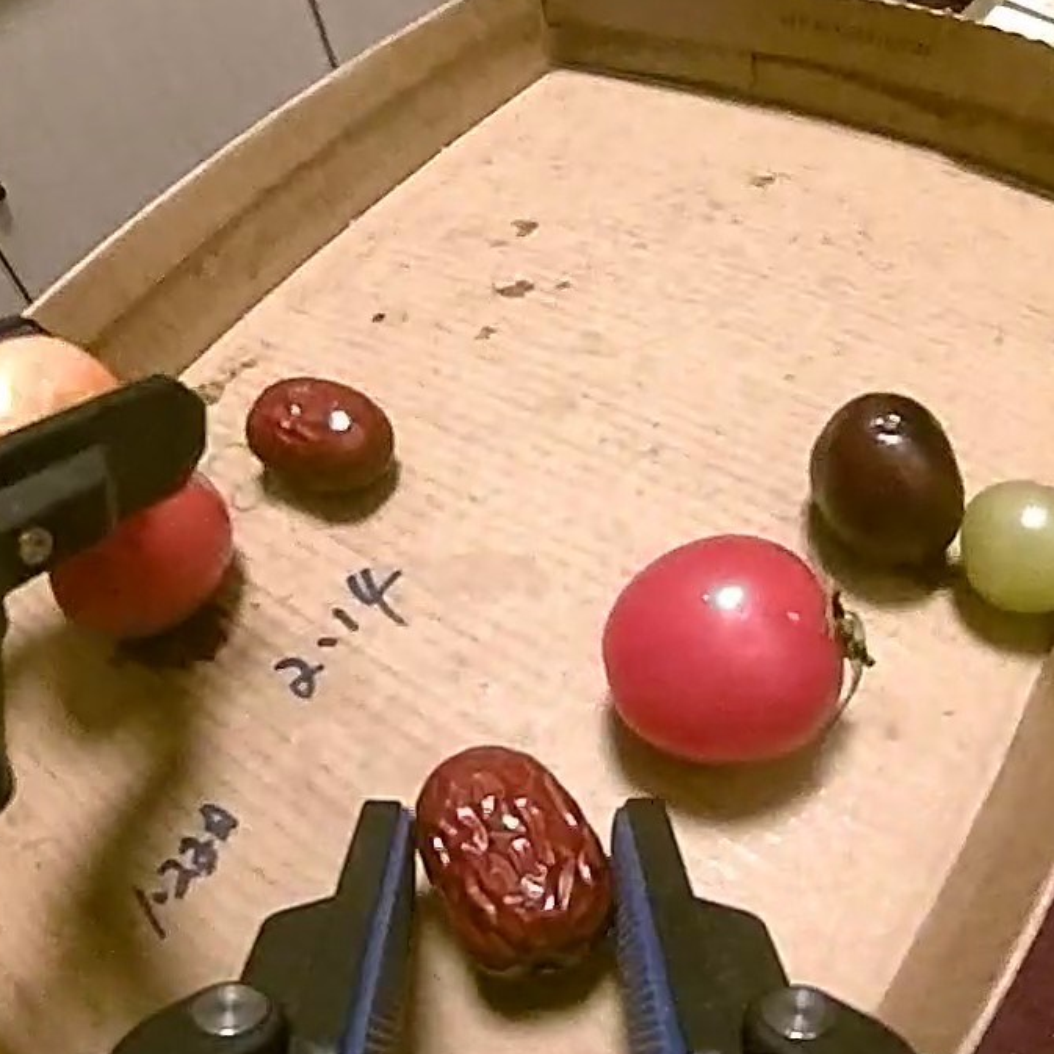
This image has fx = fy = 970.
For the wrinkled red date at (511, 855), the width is 21 mm.
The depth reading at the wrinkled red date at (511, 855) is 115 mm.
